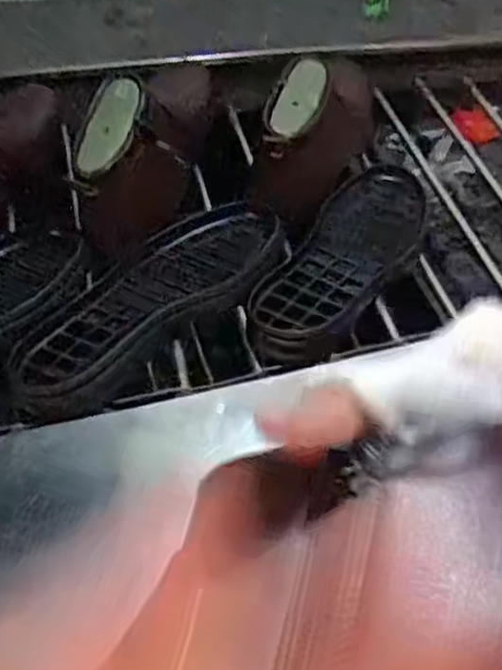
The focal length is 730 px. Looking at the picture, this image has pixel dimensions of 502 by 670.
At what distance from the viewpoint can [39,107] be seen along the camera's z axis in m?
0.84

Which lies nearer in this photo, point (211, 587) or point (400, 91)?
point (211, 587)

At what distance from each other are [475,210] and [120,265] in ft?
1.59

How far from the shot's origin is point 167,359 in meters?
0.63

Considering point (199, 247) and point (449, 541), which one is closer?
point (449, 541)

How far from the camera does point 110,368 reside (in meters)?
0.62

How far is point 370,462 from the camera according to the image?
236 millimetres

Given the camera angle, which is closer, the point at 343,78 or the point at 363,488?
the point at 363,488

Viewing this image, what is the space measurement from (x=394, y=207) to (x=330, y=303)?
159 millimetres

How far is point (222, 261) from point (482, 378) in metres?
0.44

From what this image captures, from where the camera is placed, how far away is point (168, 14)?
3.305 ft

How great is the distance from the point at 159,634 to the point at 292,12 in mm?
955

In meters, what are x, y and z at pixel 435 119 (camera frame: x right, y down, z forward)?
(0.245, -0.285, 0.955)

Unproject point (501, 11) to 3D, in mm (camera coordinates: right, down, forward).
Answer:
(385, -496, 1098)

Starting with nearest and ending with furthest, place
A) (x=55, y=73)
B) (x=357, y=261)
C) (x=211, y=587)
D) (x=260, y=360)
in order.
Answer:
1. (x=211, y=587)
2. (x=260, y=360)
3. (x=357, y=261)
4. (x=55, y=73)

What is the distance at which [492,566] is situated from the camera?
22.9 centimetres

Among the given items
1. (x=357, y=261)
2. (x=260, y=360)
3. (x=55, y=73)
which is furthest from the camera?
(x=55, y=73)

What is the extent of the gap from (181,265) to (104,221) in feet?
0.26

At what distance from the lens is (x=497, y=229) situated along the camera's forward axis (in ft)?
2.91

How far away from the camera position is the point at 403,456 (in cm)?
24.0

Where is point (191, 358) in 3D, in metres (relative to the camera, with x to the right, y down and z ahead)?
(-0.051, 0.021, 0.648)

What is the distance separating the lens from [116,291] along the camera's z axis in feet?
2.23

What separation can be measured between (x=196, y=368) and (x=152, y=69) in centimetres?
41.7
